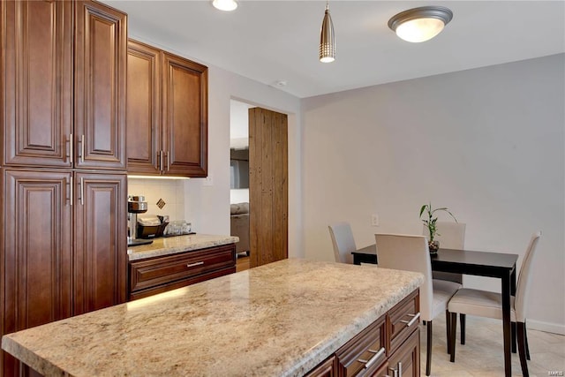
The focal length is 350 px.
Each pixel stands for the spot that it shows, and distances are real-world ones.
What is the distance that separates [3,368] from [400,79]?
397 cm

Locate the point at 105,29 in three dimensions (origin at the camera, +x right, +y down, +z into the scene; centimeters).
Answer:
(-101, -91, 202)

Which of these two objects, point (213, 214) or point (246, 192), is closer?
point (213, 214)

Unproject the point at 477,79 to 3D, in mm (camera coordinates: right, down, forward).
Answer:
(1945, -1085, 3535)

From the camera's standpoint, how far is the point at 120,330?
3.06 feet

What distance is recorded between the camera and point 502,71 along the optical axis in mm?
3412

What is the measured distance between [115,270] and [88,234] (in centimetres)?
26

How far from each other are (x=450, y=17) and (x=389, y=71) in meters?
1.21

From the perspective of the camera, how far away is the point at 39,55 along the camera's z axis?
1.73 m

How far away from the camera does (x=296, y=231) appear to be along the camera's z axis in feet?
15.2

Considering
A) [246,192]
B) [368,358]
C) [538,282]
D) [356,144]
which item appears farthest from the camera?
[246,192]

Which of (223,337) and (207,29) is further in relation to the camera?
(207,29)

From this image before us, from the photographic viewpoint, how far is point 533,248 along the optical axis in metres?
2.32

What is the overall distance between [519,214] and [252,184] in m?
3.01

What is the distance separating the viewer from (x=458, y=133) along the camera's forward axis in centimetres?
364

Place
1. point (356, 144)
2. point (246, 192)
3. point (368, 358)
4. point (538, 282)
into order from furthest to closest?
1. point (246, 192)
2. point (356, 144)
3. point (538, 282)
4. point (368, 358)

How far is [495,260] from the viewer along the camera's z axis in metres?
2.59

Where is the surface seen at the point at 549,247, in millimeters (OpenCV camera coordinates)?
(2404, 532, 3186)

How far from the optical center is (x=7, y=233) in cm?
160

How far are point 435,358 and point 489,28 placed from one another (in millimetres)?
2508

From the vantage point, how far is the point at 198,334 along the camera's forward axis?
91 centimetres

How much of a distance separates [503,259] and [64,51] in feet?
10.3

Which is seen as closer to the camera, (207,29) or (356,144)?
(207,29)
